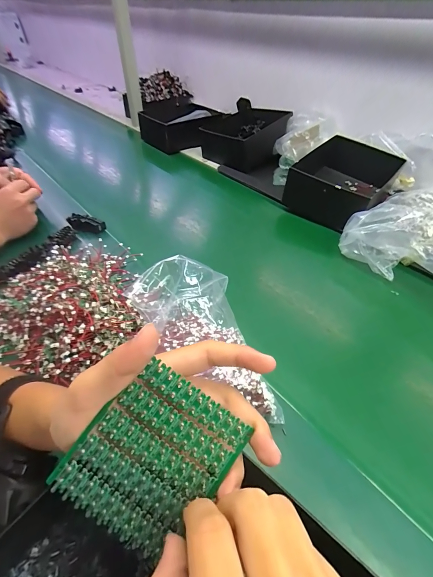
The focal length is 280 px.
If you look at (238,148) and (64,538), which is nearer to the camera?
(64,538)

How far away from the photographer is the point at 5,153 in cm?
82.2

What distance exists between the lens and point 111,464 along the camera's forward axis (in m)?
0.163

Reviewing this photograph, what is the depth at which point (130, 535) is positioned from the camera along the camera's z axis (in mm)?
159

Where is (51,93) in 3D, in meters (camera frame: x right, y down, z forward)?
(-0.956, -1.133, 1.653)

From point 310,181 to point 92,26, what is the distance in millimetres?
1565

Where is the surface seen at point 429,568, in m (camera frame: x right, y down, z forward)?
(0.189, 0.248, 0.253)

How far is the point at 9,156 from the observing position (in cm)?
82.0

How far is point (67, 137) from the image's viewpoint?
1547 mm

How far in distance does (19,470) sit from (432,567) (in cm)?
36.1

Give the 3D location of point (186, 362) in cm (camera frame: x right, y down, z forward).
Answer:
(-1.9, 4.8, 18.3)

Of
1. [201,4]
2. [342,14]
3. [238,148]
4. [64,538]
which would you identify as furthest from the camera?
[201,4]

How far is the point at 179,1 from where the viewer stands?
115.4 cm

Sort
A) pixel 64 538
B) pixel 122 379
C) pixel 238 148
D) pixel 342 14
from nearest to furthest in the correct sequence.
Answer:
pixel 122 379 → pixel 64 538 → pixel 238 148 → pixel 342 14

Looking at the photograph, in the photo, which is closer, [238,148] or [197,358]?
[197,358]

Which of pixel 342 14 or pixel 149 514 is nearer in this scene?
pixel 149 514

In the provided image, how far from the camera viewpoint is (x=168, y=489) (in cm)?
16.5

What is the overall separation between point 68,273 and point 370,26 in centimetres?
128.7

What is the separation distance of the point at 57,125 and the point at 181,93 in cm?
76.8

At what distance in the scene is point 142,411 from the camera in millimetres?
168

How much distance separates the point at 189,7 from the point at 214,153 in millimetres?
680

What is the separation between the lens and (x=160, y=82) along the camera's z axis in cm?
113.2

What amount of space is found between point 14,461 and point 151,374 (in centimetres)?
15.1
